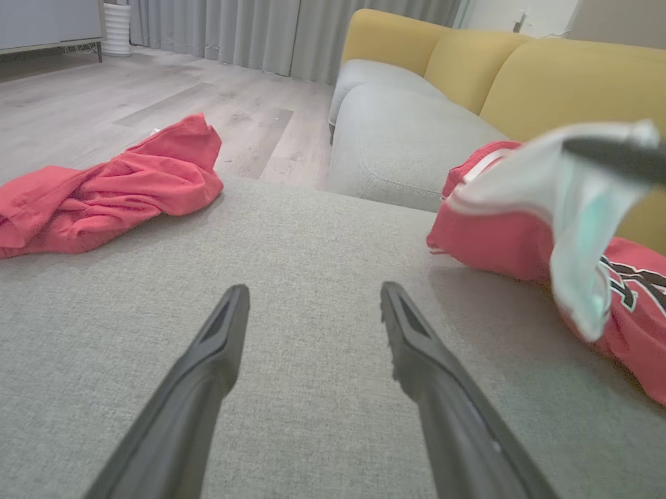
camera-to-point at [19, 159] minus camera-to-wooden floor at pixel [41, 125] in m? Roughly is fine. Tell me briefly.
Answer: About -0.25 meters.
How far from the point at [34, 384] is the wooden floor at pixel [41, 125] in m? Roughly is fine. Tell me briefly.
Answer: approx 1.67 meters
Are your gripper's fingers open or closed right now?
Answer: Open
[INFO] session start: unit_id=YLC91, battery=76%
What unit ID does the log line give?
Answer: YLC91
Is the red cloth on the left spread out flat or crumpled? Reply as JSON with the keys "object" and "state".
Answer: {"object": "red cloth on the left", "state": "crumpled"}
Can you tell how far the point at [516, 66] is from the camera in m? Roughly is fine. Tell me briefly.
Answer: Maybe 1.36 meters.
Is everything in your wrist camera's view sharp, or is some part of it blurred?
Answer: The pale cloth and dark object at the right edge are blurred, while most of the rest is fairly clear.
